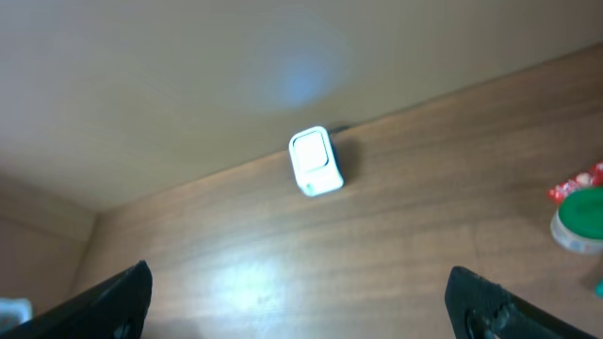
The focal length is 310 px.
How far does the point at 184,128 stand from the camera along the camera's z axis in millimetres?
713

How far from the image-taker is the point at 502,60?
0.591 metres

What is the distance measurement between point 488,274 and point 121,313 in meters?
0.533

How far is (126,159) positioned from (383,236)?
671 millimetres

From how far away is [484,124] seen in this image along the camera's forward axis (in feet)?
1.934

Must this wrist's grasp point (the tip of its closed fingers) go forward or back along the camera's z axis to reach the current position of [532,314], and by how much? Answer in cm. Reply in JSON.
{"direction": "back", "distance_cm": 3.1}

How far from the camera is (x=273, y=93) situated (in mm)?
636

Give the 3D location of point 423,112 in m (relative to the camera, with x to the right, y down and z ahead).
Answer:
(0.272, -0.122, 0.665)

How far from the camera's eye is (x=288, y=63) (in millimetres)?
576

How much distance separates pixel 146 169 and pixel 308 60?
555mm

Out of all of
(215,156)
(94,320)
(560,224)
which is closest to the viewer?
(94,320)

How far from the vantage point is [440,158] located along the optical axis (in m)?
0.595

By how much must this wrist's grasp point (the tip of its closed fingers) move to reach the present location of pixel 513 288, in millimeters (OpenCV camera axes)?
(318, 143, 352)

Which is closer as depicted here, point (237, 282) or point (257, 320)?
point (257, 320)

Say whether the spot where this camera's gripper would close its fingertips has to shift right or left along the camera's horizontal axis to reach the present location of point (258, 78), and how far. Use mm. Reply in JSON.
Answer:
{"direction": "left", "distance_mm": 79}

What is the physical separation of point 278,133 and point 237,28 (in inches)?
11.05

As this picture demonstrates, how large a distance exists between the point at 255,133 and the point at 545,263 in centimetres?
59.5

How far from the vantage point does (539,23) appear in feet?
1.727

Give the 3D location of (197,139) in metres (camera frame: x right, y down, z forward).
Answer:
(-0.248, -0.070, 0.748)

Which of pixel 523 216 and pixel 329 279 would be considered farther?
pixel 329 279

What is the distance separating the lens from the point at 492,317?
73mm

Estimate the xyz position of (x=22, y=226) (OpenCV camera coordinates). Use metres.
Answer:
(-0.792, 0.167, 0.867)

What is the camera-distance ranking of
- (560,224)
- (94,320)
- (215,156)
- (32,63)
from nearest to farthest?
(94,320) → (560,224) → (32,63) → (215,156)

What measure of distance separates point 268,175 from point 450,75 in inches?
18.43

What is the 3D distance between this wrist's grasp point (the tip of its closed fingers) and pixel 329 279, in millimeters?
519

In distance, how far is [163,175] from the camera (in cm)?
87.3

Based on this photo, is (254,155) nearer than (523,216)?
No
